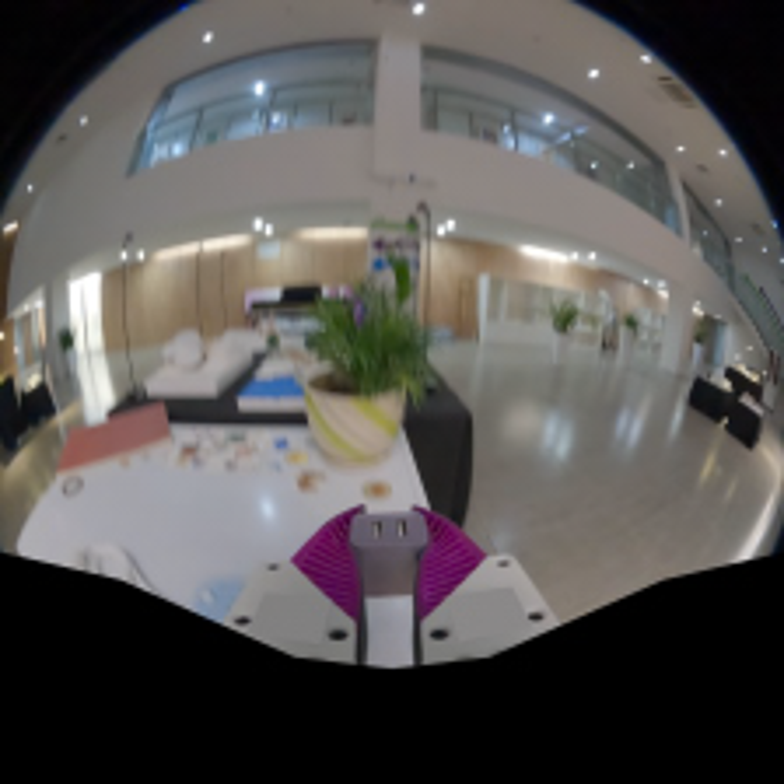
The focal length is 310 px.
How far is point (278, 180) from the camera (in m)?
2.727
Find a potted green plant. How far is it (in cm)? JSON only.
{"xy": [372, 348], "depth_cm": 44.9}
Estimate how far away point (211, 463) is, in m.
0.506
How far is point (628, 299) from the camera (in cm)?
553.0
